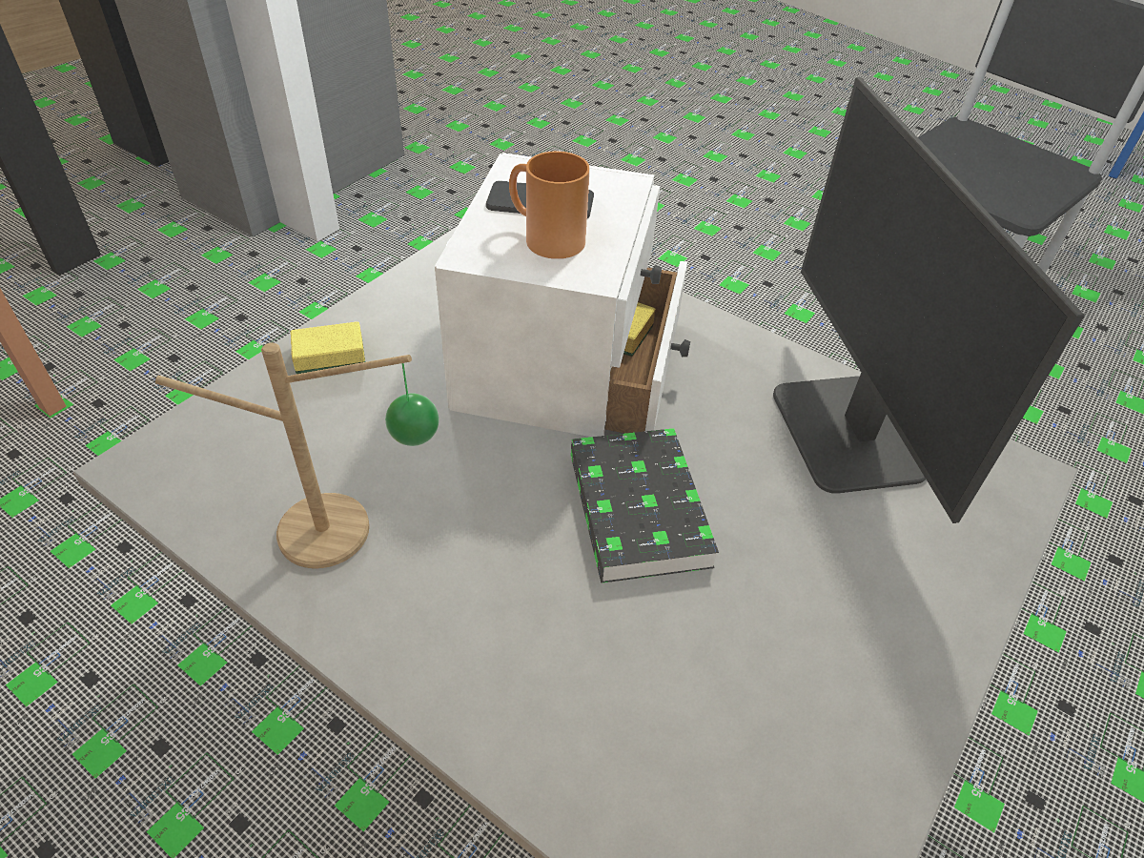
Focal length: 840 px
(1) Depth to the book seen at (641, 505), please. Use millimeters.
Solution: 1097 mm
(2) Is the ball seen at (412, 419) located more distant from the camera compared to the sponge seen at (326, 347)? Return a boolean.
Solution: false
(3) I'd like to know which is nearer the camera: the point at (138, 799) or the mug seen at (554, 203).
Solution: the mug seen at (554, 203)
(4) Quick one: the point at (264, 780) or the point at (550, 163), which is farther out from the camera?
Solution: the point at (264, 780)
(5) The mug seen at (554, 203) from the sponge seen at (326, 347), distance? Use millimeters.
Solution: 463 mm
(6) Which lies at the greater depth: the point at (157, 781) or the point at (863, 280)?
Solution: the point at (157, 781)
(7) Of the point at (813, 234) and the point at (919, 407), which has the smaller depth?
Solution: the point at (919, 407)
